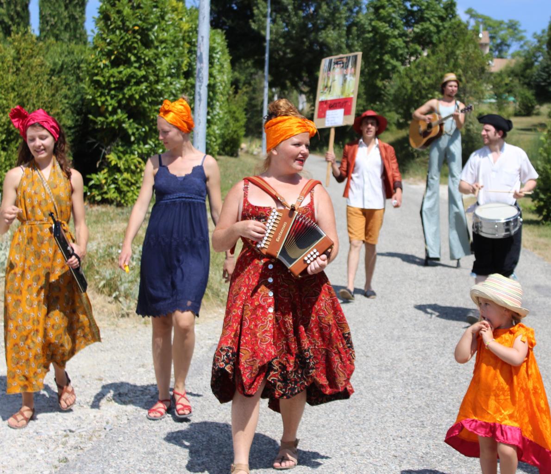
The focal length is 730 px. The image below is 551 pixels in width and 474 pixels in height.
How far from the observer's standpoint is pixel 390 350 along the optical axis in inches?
252

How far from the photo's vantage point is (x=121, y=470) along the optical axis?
3.97 metres

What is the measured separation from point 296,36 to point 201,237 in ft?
123

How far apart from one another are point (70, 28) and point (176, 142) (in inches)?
773

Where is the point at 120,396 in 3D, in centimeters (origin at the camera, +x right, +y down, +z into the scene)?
(-110, 113, 517)

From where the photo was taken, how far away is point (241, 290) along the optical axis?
377 cm

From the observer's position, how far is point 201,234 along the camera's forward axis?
479cm

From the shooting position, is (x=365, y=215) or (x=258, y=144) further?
(x=258, y=144)

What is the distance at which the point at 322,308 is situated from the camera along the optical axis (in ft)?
12.4

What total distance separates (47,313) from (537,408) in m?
2.98

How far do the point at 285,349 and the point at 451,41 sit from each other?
2788cm

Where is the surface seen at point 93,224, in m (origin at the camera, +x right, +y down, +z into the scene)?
(-2.52, -0.18, 10.12)

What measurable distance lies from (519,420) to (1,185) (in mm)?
9341

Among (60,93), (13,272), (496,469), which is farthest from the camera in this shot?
(60,93)

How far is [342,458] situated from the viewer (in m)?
4.19

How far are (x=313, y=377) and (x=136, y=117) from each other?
910 centimetres

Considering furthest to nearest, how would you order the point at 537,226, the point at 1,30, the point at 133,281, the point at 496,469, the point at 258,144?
1. the point at 258,144
2. the point at 1,30
3. the point at 537,226
4. the point at 133,281
5. the point at 496,469

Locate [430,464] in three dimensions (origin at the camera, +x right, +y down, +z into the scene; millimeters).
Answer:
(868, 1272, 4078)

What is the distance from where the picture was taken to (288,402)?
3957 mm

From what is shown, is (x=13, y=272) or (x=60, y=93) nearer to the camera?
(x=13, y=272)

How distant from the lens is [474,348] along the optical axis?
11.7 ft

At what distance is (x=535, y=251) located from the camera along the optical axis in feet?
39.3

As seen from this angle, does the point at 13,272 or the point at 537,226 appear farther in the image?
the point at 537,226
